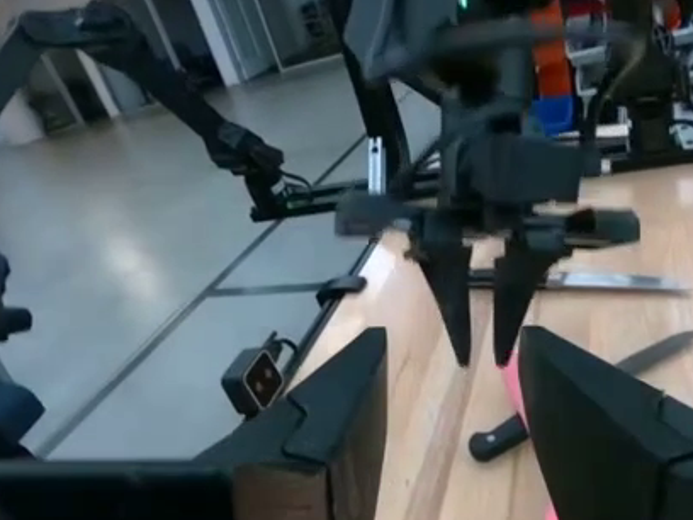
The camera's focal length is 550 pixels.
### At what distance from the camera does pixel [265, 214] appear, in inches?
37.7 inches.

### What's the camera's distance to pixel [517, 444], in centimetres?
Depth: 38.4 centimetres.

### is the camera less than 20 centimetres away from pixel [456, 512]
nope

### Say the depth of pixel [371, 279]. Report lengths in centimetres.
66.7 centimetres or so.

